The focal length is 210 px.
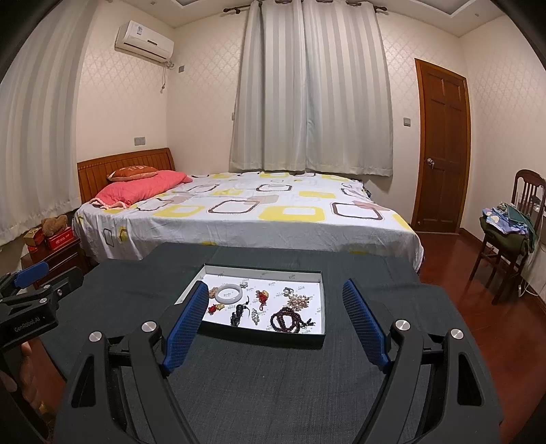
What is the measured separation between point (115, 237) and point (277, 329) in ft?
3.455

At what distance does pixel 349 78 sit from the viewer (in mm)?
1562

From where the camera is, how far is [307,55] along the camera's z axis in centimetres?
153.8

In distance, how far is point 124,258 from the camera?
94.4cm

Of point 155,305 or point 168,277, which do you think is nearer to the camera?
point 155,305

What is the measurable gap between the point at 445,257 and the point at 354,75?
78.29 inches

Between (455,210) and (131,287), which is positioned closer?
(131,287)

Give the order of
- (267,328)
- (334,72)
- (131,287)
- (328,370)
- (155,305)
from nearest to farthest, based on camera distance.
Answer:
(328,370) < (267,328) < (155,305) < (131,287) < (334,72)

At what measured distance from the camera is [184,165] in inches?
89.23

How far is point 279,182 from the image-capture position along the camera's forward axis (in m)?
1.612

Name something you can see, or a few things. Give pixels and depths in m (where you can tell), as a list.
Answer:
- wooden door [442,150]: 1.665 m
- white bangle [229,294]
- dark grey table [259,376]: 0.286 m
- white floor [317,297]: 0.473 m
- red charm [262,296]: 0.480 m
- black pendant [237,315]: 0.417 m

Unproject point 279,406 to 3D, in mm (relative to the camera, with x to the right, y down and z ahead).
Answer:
(5, 267, 230)

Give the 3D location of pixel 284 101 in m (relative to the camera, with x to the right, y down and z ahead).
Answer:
(0.084, -1.249, 1.779)

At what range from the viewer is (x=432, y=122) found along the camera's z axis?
1.579 m

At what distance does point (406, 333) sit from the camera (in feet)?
0.217

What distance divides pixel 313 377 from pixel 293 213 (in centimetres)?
63.9

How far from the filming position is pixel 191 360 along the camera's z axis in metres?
0.305

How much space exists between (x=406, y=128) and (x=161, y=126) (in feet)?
9.100
